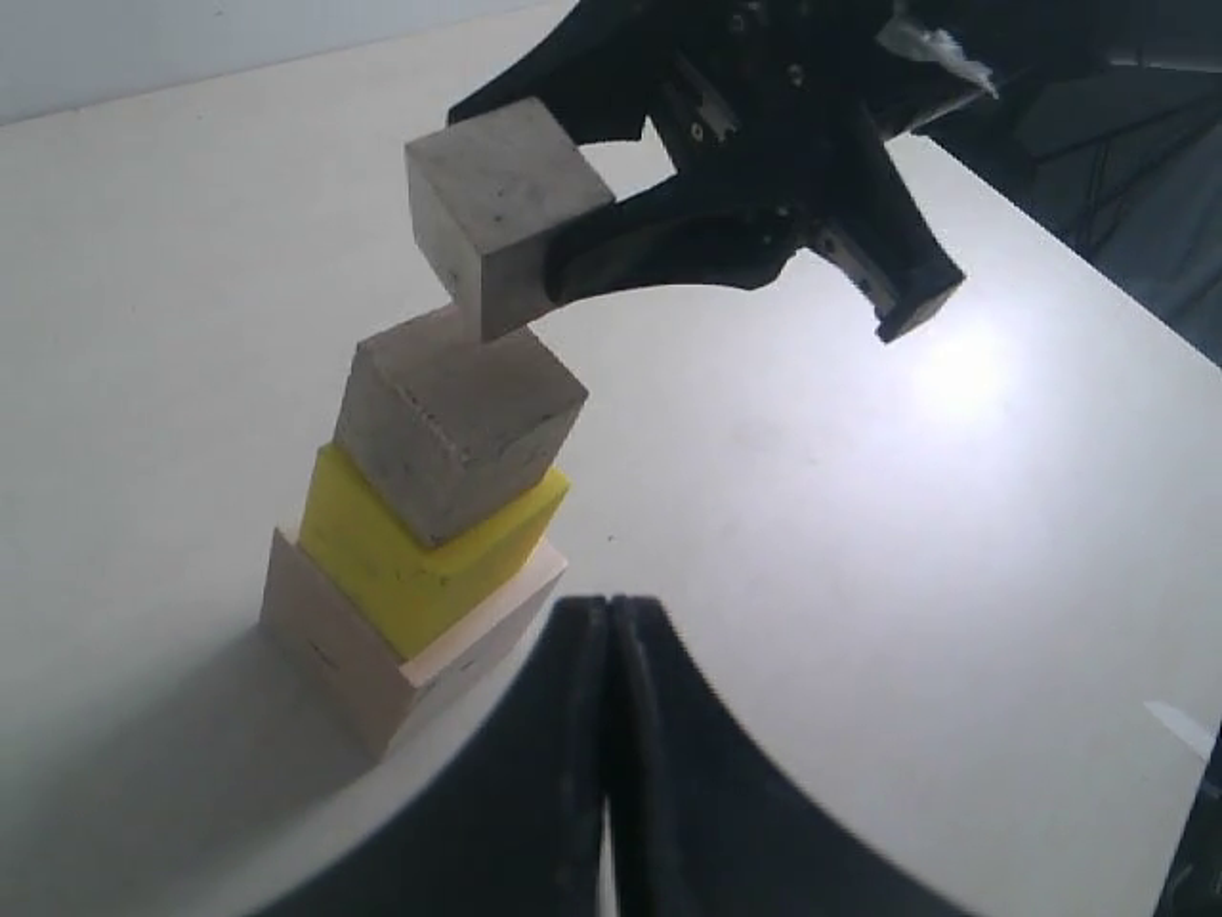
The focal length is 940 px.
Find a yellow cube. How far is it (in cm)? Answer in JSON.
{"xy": [413, 591], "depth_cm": 29.9}
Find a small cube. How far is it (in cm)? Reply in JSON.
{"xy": [451, 425], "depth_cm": 25.9}
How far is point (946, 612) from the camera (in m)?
0.531
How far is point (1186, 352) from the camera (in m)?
0.795
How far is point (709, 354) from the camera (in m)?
0.594
